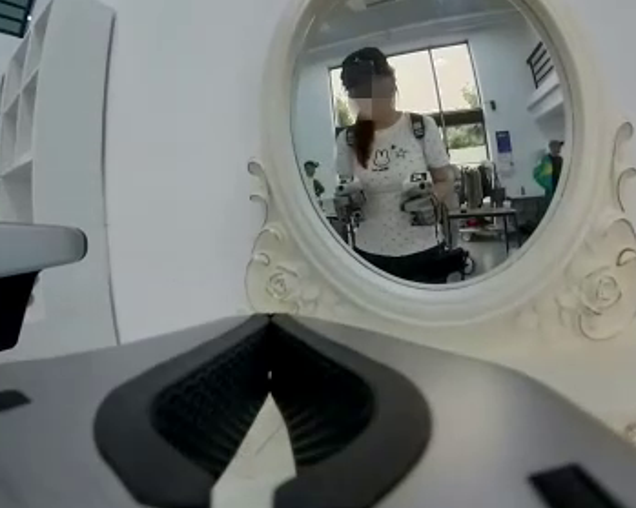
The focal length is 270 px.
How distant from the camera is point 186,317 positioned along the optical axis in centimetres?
70.3

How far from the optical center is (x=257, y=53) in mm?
449

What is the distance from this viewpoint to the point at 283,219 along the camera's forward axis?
1.533 feet

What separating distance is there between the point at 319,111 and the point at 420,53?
0.641ft

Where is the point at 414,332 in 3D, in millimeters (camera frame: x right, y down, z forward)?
(150, 124, 442)

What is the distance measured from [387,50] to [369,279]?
1.242 ft

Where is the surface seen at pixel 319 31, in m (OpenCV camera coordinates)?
(0.018, -0.387, 0.387)

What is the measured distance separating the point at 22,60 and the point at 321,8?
4.768 ft

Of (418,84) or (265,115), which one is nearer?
(418,84)

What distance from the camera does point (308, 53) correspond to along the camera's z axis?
0.405 meters

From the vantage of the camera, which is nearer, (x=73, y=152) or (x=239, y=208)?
(x=239, y=208)

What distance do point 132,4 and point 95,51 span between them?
22.8 centimetres

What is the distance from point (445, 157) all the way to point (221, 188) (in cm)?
44.2

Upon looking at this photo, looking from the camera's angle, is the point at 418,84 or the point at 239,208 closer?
the point at 418,84

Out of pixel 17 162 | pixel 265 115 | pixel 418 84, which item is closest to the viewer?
pixel 418 84

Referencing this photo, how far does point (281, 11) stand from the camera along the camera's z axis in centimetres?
40.6

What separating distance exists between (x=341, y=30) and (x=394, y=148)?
0.233 m

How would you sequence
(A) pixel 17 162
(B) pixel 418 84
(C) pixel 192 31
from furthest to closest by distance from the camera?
(A) pixel 17 162 > (C) pixel 192 31 > (B) pixel 418 84

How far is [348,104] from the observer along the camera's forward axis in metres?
0.417

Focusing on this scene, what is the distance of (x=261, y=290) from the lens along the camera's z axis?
1.709 ft

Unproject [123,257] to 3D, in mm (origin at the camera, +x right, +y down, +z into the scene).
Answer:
(-636, 44, 791)

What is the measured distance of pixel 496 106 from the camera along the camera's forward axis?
1.140 ft

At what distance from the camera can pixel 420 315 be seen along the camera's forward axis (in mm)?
436
